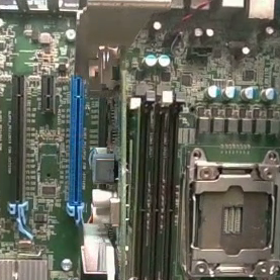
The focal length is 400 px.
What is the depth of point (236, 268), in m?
0.29
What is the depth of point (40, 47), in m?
0.28
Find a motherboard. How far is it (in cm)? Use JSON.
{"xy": [47, 164], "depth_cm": 28.7}
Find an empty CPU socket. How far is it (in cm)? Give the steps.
Pixel: (234, 214)
Opposite edges: (229, 276), (234, 162)
Apparent span = √((234 − 229)² + (276 − 162)²) = 114 px
Physical span ≈ 8.4 cm
Depth = focal length × physical span / apparent span = 400 × 8.4 / 114 = 29.5 cm
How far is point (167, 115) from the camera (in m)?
0.28
